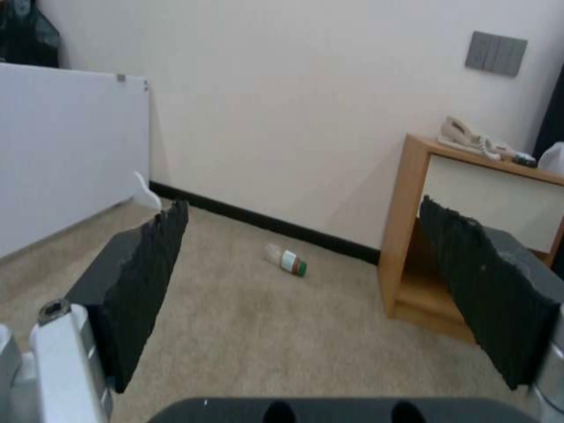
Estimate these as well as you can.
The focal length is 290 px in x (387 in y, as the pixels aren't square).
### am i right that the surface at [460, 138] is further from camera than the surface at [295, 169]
no

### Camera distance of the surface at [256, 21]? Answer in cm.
110.1 centimeters

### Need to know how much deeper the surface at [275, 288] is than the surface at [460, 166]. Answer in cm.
17.3 centimeters

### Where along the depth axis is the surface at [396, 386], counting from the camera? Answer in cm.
72.3 centimeters

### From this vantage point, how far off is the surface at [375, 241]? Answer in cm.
122.5 centimeters

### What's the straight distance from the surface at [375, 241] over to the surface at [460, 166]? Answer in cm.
48.6 centimeters

